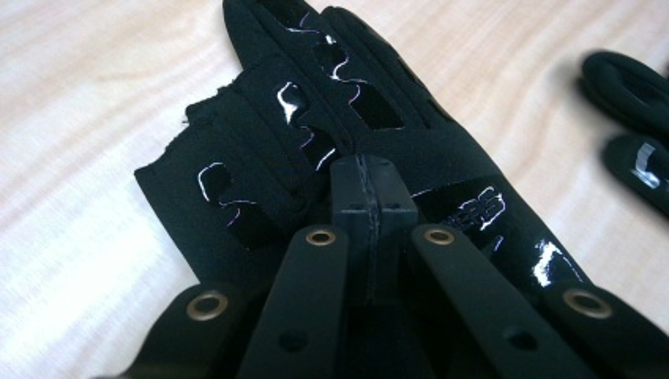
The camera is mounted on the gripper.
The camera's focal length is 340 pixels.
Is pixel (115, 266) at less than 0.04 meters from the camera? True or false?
False
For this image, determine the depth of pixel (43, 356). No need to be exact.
~0.09 meters
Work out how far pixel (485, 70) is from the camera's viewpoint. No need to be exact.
~0.14 meters
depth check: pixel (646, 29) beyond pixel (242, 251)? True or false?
True
